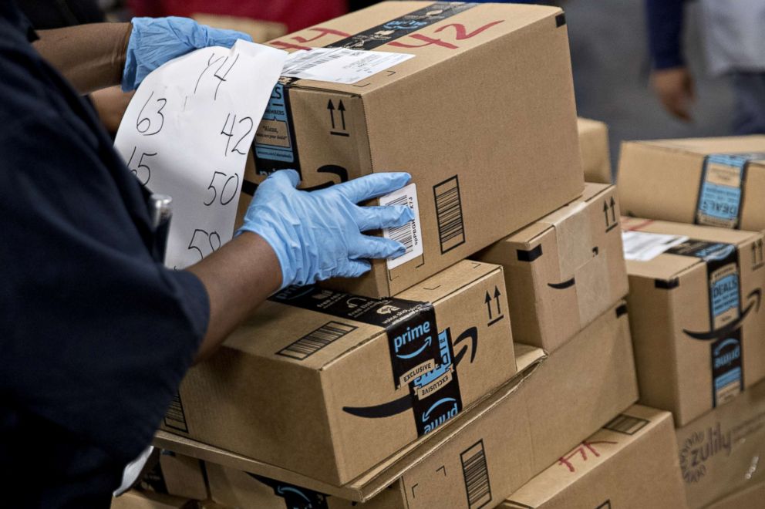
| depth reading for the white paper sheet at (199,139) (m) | 1.46 |
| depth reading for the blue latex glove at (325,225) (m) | 1.39 |
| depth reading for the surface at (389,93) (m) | 1.38 |
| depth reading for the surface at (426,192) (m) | 1.45 |
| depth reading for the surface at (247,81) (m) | 1.45 |
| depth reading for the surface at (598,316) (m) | 1.63 |
